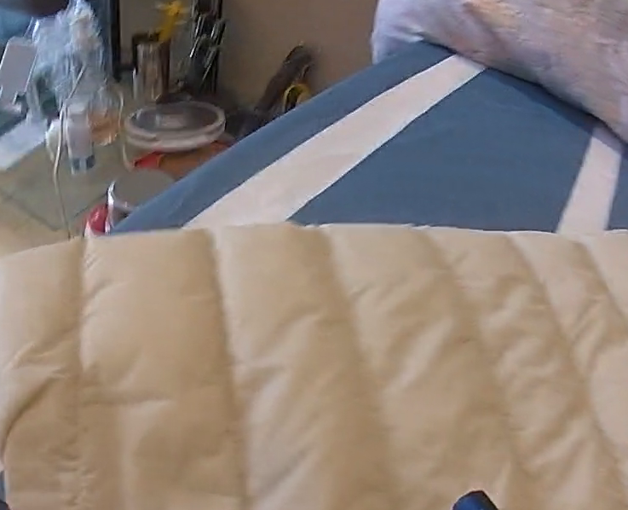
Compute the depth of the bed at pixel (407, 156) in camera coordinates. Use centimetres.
About 28.6 cm

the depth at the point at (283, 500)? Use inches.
About 5.0 in

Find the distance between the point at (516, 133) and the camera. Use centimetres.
About 34.2 cm

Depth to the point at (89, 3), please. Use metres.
About 0.630 m

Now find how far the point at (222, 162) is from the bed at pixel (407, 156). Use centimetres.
About 10.2 cm

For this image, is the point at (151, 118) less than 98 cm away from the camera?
Yes

